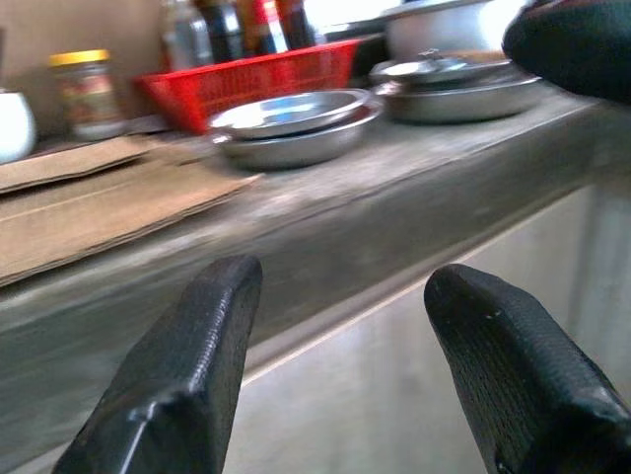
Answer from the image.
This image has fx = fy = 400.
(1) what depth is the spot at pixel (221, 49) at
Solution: It's 54.0 cm away.
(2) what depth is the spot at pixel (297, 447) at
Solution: It's 30.3 cm away.
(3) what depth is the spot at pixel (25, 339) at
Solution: It's 18.3 cm away.
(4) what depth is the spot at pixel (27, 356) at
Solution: It's 18.5 cm away.
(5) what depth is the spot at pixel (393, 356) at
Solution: It's 33.1 cm away.
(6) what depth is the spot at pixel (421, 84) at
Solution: It's 37.9 cm away.
